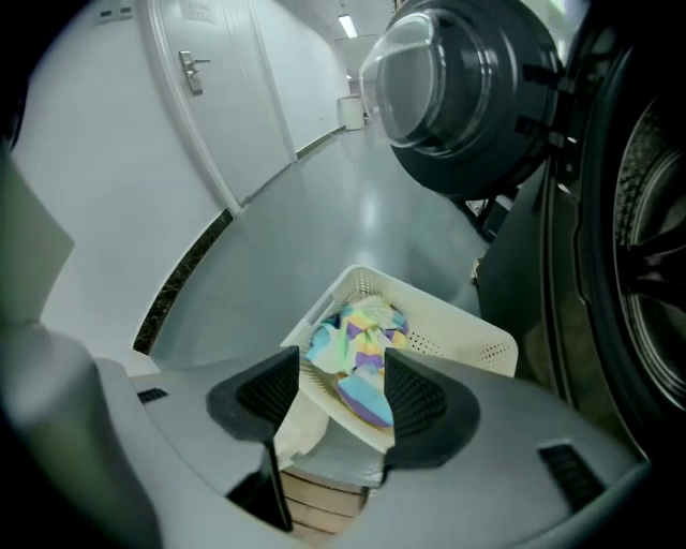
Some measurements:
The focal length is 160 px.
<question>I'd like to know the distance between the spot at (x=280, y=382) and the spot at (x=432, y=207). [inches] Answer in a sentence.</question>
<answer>In the real scene, the spot at (x=280, y=382) and the spot at (x=432, y=207) are separated by 33.4 inches, point to point.</answer>
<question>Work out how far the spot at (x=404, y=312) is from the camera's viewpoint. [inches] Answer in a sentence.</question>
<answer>In camera coordinates, the spot at (x=404, y=312) has a depth of 13.1 inches.</answer>
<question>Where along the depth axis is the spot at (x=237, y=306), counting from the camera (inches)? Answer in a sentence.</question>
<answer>The spot at (x=237, y=306) sits 20.1 inches from the camera.</answer>
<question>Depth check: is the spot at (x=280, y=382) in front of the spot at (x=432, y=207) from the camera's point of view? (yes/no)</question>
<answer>Yes.</answer>
